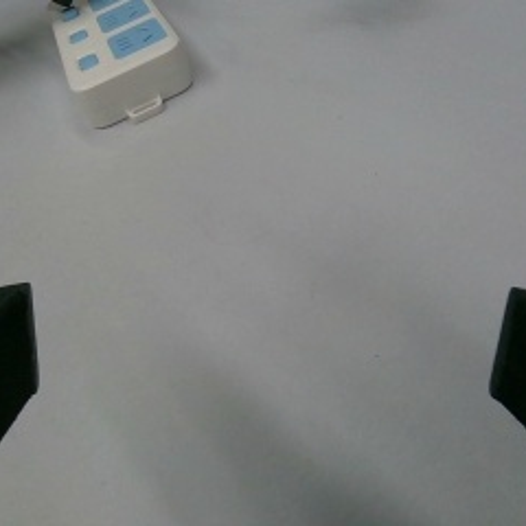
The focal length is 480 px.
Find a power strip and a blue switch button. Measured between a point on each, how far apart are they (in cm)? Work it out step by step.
Power strip: pixel (123, 49), depth ≈ 27.8 cm
Blue switch button: pixel (147, 31), depth ≈ 28.0 cm
Difference across the image ≈ 1.8 cm
Depth difference = 28.0 - 27.8 = 0.2 cm
Total distance = √(difference across the image² + depth difference²) = √(1.8² + 0.2²) = 1.8 cm
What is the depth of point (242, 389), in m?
0.167
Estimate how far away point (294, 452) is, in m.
0.149
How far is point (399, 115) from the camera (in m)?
0.224
